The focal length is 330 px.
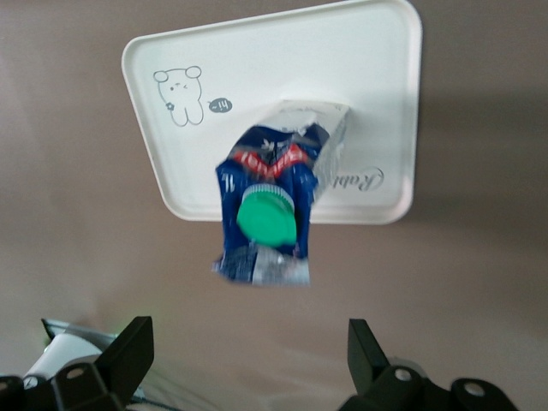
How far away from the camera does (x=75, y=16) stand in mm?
364

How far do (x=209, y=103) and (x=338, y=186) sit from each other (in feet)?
0.567

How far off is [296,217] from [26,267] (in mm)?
657

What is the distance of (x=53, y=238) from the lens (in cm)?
55.9

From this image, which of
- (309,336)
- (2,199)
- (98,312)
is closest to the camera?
(309,336)

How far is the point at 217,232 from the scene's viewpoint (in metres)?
0.455

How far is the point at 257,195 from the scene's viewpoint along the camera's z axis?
18.1cm

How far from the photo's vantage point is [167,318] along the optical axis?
1.900 feet

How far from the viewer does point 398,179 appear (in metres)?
0.353

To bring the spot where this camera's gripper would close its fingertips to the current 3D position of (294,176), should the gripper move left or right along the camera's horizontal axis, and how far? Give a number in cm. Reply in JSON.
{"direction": "right", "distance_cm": 2.1}

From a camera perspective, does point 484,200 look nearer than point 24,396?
No

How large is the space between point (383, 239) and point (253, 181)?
0.254 metres

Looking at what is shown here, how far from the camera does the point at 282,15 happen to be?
30.8cm

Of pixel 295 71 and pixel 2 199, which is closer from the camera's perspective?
pixel 295 71

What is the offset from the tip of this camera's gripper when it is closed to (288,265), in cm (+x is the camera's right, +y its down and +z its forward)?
(1.8, -2.5, 3.0)

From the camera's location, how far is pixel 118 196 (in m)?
0.474

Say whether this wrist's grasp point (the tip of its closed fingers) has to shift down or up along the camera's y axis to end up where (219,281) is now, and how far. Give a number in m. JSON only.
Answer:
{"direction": "down", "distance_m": 0.052}

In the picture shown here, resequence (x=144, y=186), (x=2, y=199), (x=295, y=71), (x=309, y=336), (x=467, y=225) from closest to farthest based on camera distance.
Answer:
(x=295, y=71) < (x=467, y=225) < (x=144, y=186) < (x=309, y=336) < (x=2, y=199)

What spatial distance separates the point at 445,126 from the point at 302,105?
0.139 m

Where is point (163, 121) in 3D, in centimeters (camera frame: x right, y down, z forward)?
(-13.5, -10.3, 39.6)

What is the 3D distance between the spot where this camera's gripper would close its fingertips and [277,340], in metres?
0.395

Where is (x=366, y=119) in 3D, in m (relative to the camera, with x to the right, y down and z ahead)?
(0.092, -0.088, 0.333)

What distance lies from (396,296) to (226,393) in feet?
1.365

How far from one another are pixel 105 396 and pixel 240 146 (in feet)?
0.501

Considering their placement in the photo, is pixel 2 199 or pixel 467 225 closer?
pixel 467 225

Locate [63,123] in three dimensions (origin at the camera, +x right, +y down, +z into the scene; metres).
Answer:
(-0.284, -0.111, 0.439)

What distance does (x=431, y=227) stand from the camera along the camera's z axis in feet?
1.210
